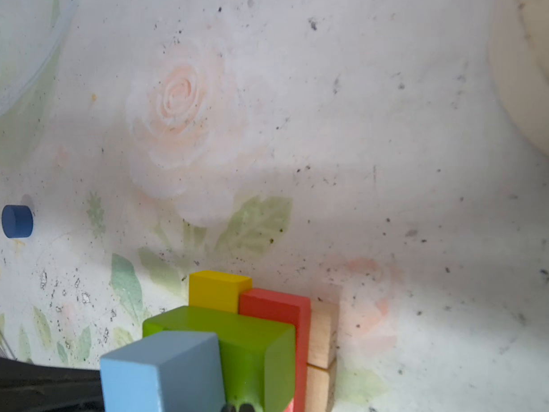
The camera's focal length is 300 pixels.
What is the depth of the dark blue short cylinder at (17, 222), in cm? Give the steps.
Real span ≈ 2.9 cm
Endpoints: (17, 205), (17, 237)
Span in the image = 237 - 205 = 32 px
Distance = focal length × real span / span in the image = 300 × 2.9 / 32 = 27.2 cm
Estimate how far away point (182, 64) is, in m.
0.184
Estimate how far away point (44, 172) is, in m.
0.278
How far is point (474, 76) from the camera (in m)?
0.113
